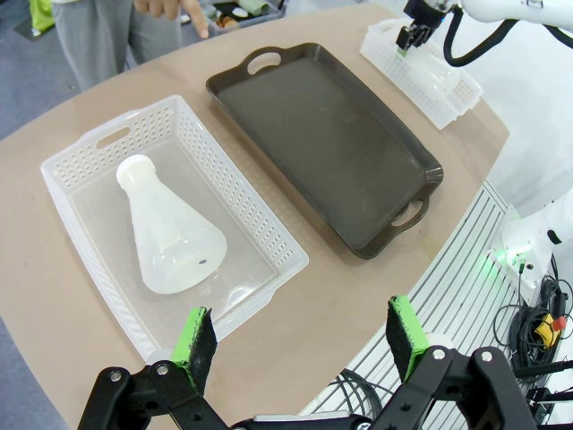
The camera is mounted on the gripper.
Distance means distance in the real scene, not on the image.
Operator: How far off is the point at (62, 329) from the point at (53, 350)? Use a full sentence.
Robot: A string stretched from the point at (53, 350) to the point at (62, 329) would measure 1.3 in.
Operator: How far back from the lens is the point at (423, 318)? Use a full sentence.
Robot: The distance between the camera and the point at (423, 318) comes out to 24.4 in.
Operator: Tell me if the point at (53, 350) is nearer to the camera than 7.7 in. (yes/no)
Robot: no
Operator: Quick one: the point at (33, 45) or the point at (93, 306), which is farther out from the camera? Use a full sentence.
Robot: From the camera's viewpoint, the farther of the point at (93, 306) and the point at (33, 45) is the point at (33, 45).
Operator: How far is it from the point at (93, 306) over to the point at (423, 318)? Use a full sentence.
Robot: The distance of the point at (93, 306) from the point at (423, 318) is about 23.7 in.
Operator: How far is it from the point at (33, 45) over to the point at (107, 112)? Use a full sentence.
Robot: The distance from the point at (33, 45) to the point at (107, 112) is 78.7 in.
